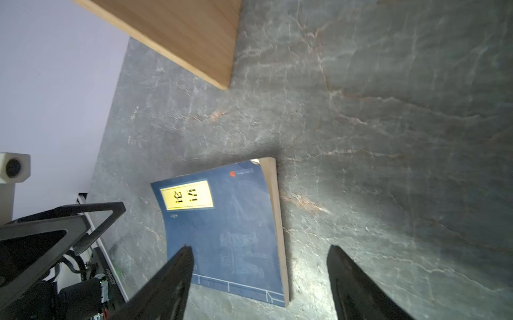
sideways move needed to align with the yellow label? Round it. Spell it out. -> three inches left
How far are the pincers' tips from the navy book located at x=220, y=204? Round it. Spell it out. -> five inches
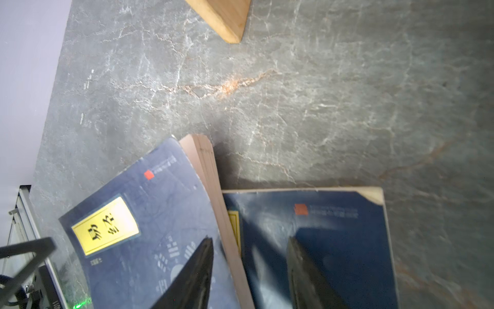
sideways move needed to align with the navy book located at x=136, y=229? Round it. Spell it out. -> three inches left
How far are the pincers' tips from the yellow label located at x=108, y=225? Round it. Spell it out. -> five inches
